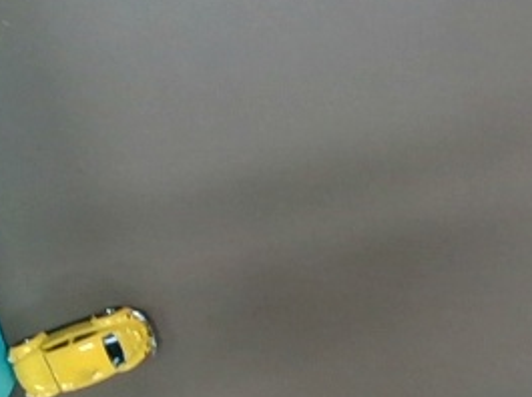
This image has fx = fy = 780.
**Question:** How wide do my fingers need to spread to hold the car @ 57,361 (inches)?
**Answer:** Around 1.9 in across.

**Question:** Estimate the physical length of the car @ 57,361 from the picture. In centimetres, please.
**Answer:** I'd say 10.9 cm.

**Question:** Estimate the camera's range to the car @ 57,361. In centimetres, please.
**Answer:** Roughly 57.1 cm.

